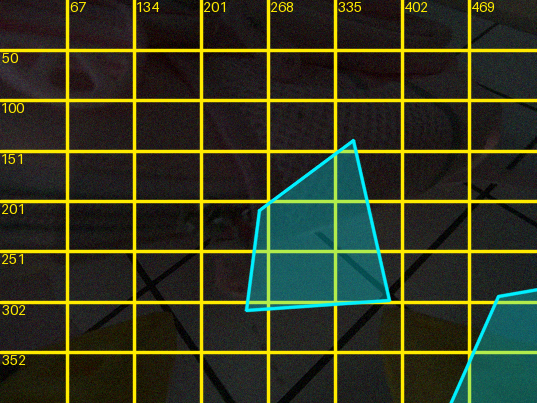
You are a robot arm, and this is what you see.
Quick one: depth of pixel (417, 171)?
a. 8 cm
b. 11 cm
b. 11 cm
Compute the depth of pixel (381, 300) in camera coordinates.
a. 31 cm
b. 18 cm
b. 18 cm
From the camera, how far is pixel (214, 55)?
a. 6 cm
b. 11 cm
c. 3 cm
b. 11 cm
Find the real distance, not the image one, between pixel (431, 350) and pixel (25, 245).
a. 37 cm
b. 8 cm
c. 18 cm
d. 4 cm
b. 8 cm
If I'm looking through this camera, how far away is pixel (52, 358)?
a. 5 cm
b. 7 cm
b. 7 cm
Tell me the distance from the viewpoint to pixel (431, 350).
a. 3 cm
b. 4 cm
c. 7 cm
c. 7 cm
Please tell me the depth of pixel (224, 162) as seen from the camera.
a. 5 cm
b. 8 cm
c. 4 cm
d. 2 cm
b. 8 cm
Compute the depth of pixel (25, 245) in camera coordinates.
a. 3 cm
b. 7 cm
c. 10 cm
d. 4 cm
b. 7 cm
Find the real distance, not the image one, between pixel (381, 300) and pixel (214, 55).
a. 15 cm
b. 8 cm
a. 15 cm
